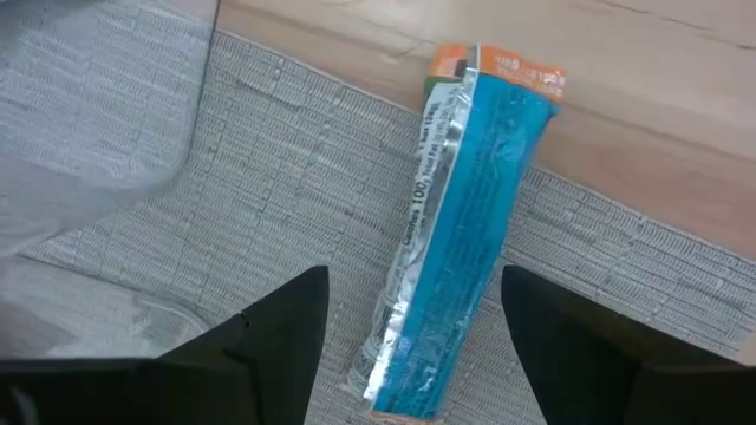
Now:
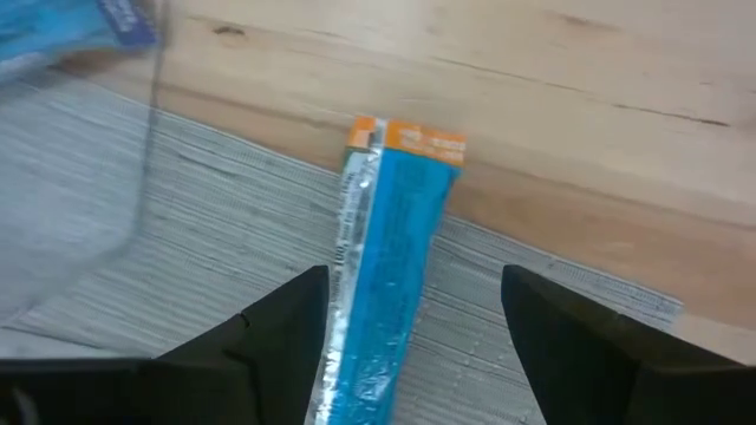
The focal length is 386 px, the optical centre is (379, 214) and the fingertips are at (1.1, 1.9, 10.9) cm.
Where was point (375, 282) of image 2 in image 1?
[455, 226]
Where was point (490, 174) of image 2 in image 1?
[584, 120]
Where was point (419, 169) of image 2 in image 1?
[516, 101]
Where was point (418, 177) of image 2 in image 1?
[514, 110]
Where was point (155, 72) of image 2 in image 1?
out of view
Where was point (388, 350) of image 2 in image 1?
[459, 304]
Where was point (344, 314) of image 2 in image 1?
[417, 260]
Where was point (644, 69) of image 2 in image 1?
out of view
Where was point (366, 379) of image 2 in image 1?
[431, 336]
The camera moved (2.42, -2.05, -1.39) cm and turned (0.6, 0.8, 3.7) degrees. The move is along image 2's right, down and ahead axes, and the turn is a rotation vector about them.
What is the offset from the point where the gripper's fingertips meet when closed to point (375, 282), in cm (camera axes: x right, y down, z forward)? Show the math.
In image 1: (455, 226)
Lens distortion: small
Corrected for the turn = (455, 226) rotated by (-0.6, -0.8, -3.7) degrees = (450, 225)
Shift in x = 450 - 375 = 75 px
Pixels from centre = 450 - 379 = 71 px
Depth = (focal length · move right - pixels from centre · move ahead) / shift = (386 · 2.42 - 71 · (-1.39)) / 75 = (934.12 - (-98.69)) / 75 = 1032.81 / 75 = 13.8 cm
Right of the camera = (x - centre x) · depth / focal length = (375 - 379) · 13.8 / 386 = -0.1 cm
Down from the camera = (y - centre y) · depth / focal length = (282 - 214) · 13.8 / 386 = 2.4 cm
Offset = (right, down, depth) - fingertips = (-0.1, 2.4, 13.8) - (1.1, 1.9, 10.9) = (-1.2, 0.5, 2.9) cm
Would the fingertips close on that exact spot? no
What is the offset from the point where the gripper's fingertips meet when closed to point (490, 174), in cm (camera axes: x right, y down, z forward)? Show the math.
In image 1: (584, 120)
Lens distortion: small
Corrected for the turn = (584, 120) rotated by (-0.6, -0.8, -3.7) degrees = (570, 112)
Shift in x = 570 - 490 = 80 px
Pixels from centre = 570 - 379 = 191 px
Depth = (focal length · move right - pixels from centre · move ahead) / shift = (386 · 2.42 - 191 · (-1.39)) / 80 = (934.12 - (-265.49)) / 80 = 1199.61 / 80 = 15.0 cm
Right of the camera = (x - centre x) · depth / focal length = (490 - 379) · 15.0 / 386 = 4.3 cm
Down from the camera = (y - centre y) · depth / focal length = (174 - 214) · 15.0 / 386 = -1.6 cm
Offset = (right, down, depth) - fingertips = (4.3, -1.6, 15.0) - (1.1, 1.9, 10.9) = (3.2, -3.5, 4.1) cm
Would the fingertips close on that exact spot? no
